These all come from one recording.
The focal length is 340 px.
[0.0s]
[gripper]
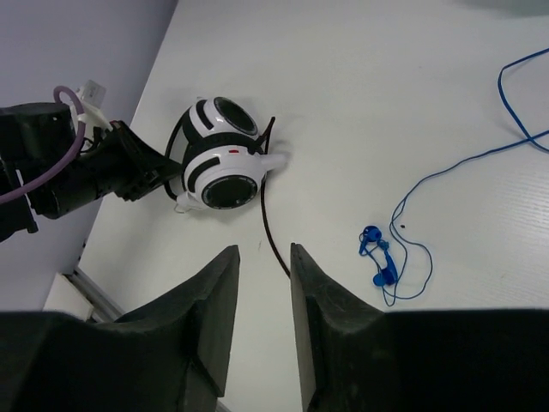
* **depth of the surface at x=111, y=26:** 68.0 cm
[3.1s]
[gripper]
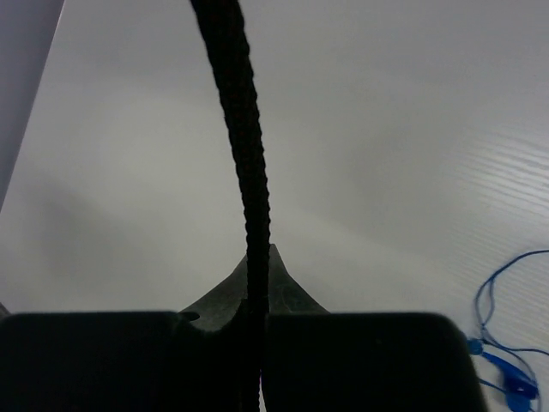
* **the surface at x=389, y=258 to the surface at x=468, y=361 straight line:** 21.4 cm
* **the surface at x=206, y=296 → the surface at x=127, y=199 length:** 31.1 cm
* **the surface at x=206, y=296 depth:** 9.1 cm
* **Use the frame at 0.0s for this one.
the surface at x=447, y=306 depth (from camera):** 28.0 cm
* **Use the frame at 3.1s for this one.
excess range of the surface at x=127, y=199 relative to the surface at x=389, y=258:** 13.0 cm
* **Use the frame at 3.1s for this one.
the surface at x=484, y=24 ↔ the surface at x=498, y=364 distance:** 21.5 cm
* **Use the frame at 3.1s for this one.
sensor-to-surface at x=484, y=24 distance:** 22.0 cm
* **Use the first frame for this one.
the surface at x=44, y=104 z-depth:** 35.5 cm
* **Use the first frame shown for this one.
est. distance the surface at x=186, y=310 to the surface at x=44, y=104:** 38.2 cm
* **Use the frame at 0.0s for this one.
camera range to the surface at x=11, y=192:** 32.6 cm
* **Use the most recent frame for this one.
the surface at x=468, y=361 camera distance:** 3.1 cm
